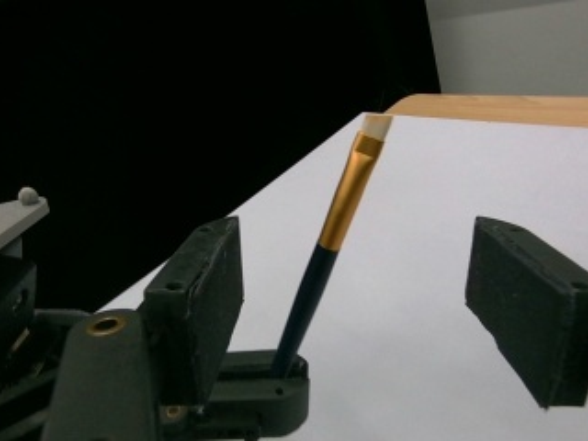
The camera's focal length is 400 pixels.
I'm wondering how far the surface at column 260, row 316 is from the surface at column 113, row 239.
=> About 92.2 cm.
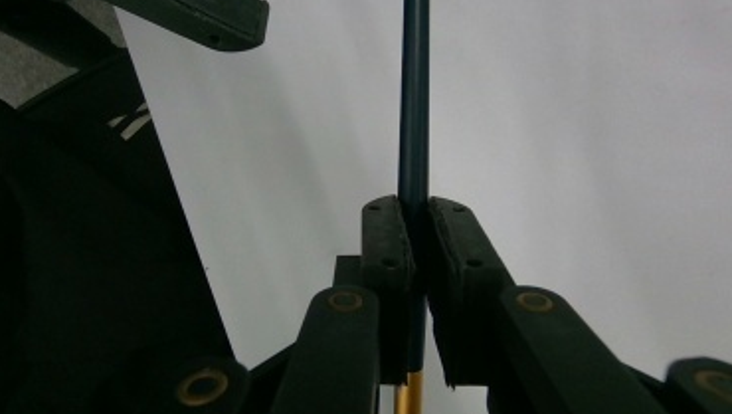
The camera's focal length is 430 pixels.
I'm wondering how far the surface at column 638, row 0 is from the surface at column 721, row 254.
=> About 12.4 cm.
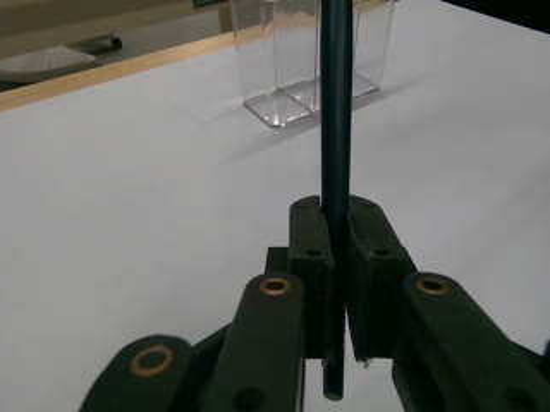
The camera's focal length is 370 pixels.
I'm wondering how far the surface at column 76, row 67 is from the surface at column 279, row 59.
=> About 163.1 cm.
